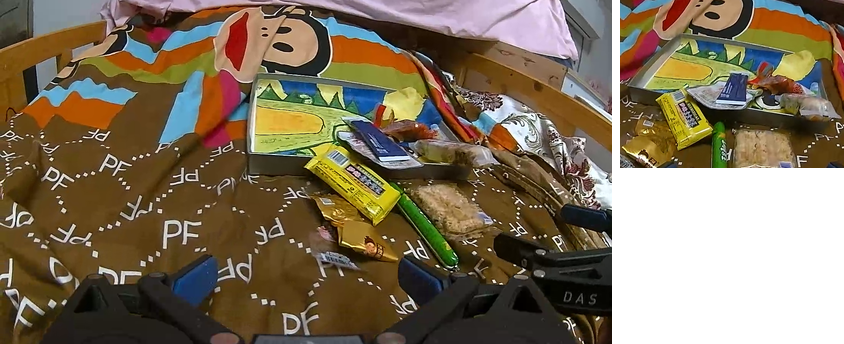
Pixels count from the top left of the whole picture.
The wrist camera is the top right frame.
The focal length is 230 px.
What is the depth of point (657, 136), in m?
0.28
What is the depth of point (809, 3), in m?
0.75
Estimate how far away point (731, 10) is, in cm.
65.1
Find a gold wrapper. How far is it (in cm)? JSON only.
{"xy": [649, 145], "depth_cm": 25.0}
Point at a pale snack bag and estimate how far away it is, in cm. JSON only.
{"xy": [811, 105], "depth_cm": 29.8}
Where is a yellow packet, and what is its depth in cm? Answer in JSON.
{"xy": [685, 119], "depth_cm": 31.1}
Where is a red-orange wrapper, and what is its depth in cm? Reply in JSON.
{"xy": [780, 82], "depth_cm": 42.9}
